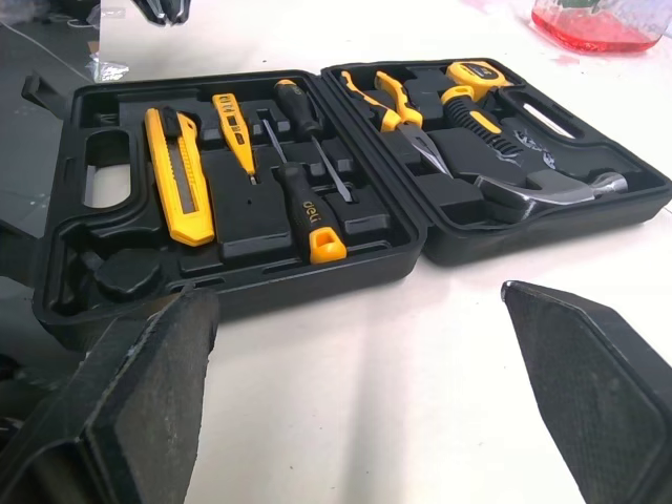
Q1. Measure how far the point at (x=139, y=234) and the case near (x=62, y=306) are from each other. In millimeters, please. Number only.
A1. 53

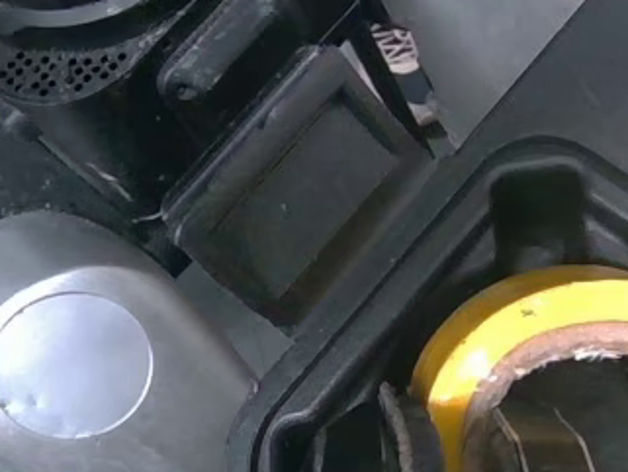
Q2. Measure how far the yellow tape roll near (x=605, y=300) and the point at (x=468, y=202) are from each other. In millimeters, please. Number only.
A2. 28

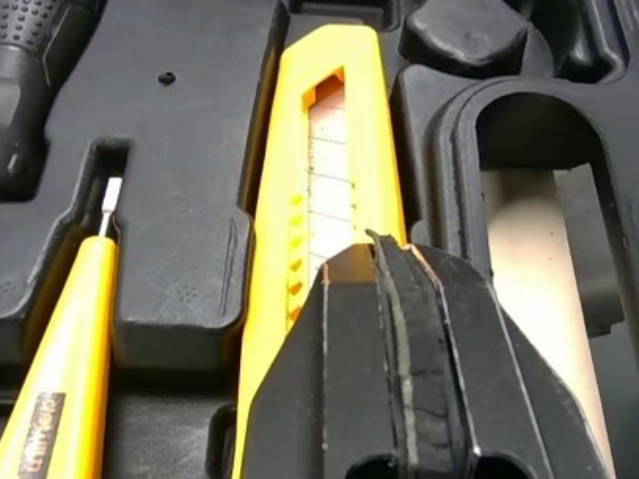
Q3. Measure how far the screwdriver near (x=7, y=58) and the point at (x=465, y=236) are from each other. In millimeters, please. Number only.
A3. 100

